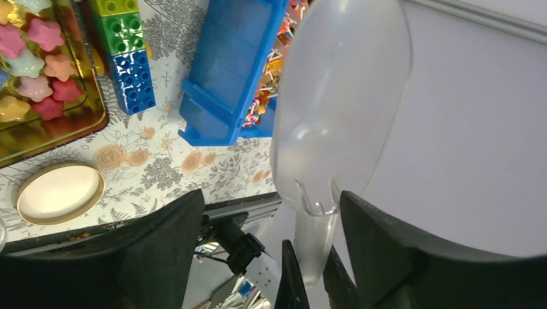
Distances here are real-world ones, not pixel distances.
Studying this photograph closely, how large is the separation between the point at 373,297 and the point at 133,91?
26.8 centimetres

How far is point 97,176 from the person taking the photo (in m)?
0.346

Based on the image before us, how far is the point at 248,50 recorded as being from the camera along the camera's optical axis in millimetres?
304

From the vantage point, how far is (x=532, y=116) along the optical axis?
2.176 feet

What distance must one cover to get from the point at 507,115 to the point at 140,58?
827mm

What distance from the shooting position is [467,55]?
727 millimetres

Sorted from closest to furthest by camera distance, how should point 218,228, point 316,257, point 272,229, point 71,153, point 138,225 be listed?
point 138,225, point 316,257, point 71,153, point 218,228, point 272,229

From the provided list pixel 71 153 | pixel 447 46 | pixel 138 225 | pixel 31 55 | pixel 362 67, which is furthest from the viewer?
pixel 447 46

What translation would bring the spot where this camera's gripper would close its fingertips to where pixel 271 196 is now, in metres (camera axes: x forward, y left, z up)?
(0.754, 0.010, -0.107)

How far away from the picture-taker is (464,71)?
73.0 cm

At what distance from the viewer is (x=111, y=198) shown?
0.388 meters

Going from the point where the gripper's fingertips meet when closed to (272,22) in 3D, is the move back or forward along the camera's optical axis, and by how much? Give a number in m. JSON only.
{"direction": "forward", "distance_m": 0.127}

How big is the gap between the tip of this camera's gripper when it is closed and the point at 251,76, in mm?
188

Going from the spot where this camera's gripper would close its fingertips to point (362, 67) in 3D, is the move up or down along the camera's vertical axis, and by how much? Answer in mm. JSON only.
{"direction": "up", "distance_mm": 57}

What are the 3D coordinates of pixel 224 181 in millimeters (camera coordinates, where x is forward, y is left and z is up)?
(598, 109, -51)

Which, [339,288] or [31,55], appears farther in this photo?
[31,55]

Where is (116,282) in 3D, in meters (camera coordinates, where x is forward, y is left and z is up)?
(0.065, 0.038, -0.030)

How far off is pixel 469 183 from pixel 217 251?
700 mm

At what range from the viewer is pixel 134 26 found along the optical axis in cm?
23.8

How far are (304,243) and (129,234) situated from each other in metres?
0.131

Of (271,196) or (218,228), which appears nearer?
(218,228)

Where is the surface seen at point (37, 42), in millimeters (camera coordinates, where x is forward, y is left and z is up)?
(219, 189, 92)

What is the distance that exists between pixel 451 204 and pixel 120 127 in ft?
2.606

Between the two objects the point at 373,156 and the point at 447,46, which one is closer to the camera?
the point at 373,156

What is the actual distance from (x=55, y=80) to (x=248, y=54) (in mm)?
183

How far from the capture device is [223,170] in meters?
0.573

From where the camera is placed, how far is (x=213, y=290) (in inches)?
37.75
